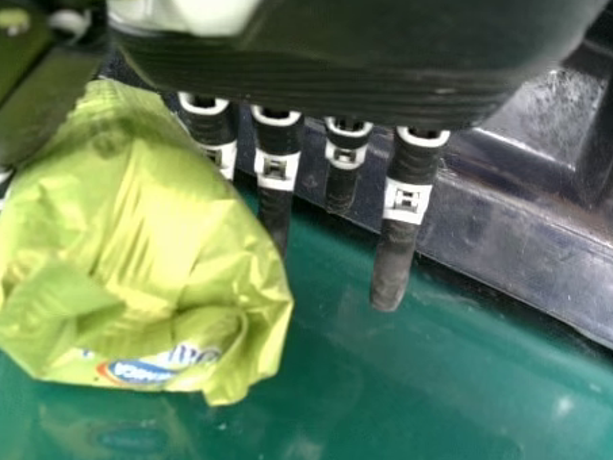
### Depth of the surface at [518, 399] from the viewer in cm?
15.1

### Camera-wise, the surface at [458, 226] or the surface at [472, 422], which is closer?
surface at [472, 422]

### Is the surface at [529, 177] set back farther from the camera than the surface at [475, 248]?
yes

### Calculate the distance from the surface at [458, 226] to the surface at [606, 391]. Answer in cm.
9.6

### is the camera less than 100 cm away from the surface at [536, 119]
yes

### What depth does the camera see the surface at [606, 391] at in cm?
17.0

